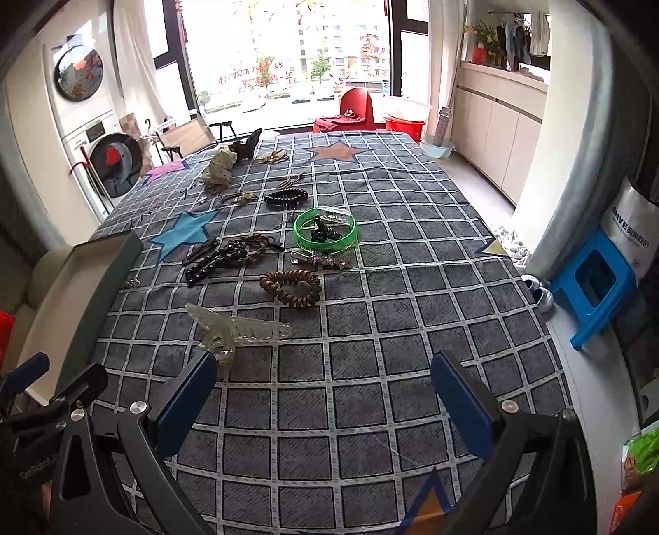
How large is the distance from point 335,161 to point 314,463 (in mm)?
467

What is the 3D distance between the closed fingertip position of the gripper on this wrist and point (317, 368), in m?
0.072

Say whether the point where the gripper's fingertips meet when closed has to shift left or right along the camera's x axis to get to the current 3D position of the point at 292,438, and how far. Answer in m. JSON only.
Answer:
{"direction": "left", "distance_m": 0.023}

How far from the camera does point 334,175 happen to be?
1.315 feet

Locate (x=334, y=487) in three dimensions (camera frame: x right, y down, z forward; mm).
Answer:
(8, 140, 130)

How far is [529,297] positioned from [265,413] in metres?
0.281

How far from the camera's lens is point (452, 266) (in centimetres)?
25.2

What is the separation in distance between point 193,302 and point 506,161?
5.683 feet

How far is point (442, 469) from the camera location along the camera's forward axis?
0.128m

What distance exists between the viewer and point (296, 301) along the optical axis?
228 mm

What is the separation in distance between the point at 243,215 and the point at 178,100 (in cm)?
214.4

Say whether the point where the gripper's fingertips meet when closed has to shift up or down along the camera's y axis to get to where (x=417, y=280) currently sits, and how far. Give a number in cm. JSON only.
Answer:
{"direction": "up", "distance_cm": 3.7}

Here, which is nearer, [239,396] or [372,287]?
[239,396]

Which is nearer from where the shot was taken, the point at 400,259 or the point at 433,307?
the point at 433,307

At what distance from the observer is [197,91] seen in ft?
5.036

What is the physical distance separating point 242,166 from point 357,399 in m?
0.476

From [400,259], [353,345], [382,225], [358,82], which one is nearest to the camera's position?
[353,345]

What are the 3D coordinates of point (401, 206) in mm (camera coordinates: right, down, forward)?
(109, -103, 328)

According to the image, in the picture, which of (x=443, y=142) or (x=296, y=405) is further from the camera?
(x=443, y=142)

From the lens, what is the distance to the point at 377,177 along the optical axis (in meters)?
0.386

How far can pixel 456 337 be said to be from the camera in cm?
19.7

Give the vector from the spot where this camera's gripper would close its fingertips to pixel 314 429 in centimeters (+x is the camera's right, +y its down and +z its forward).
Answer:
(-0.7, 7.0, 3.1)

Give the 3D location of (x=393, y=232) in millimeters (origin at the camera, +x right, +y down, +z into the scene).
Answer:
(85, -58, 292)

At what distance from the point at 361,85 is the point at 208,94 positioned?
1311 mm

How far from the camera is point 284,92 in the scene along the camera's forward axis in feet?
5.481

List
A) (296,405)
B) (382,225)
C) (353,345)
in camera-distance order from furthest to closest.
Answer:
1. (382,225)
2. (353,345)
3. (296,405)

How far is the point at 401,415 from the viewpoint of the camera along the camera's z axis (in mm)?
161
